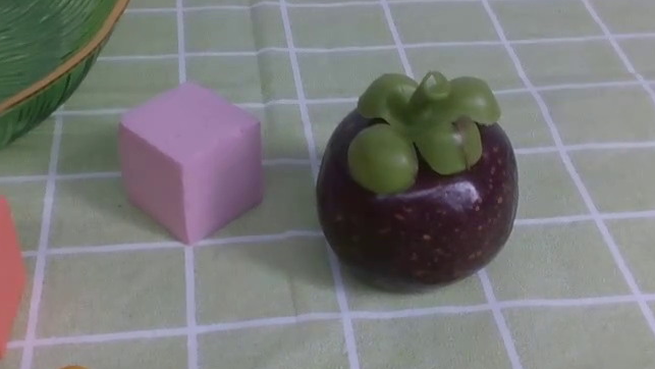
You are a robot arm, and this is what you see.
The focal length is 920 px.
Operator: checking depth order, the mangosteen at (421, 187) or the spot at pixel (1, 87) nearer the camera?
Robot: The mangosteen at (421, 187) is closest.
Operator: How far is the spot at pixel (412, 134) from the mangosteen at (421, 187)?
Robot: I get 1.5 cm.
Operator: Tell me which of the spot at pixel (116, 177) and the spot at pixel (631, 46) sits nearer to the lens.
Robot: The spot at pixel (116, 177), it seems.
